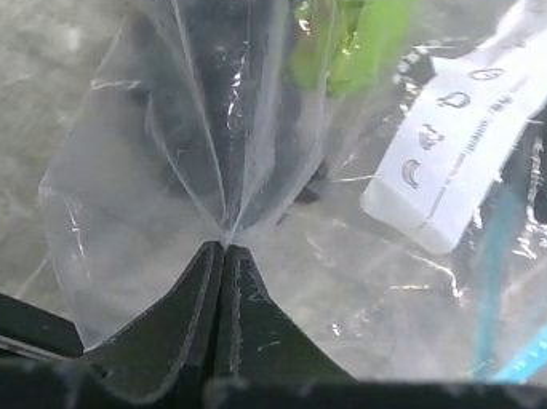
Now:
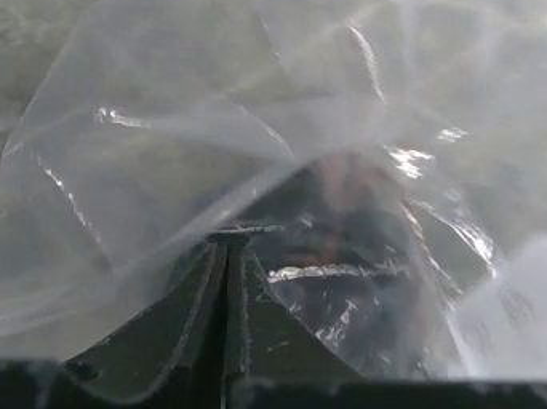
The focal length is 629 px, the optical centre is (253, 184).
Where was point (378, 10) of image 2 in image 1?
out of view
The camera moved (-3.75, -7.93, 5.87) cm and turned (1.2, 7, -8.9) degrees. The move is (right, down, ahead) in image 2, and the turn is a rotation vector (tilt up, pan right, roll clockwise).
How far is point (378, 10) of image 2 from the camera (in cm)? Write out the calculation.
In image 1: out of view, so can't triangulate
Estimated depth ≈ 17.5 cm
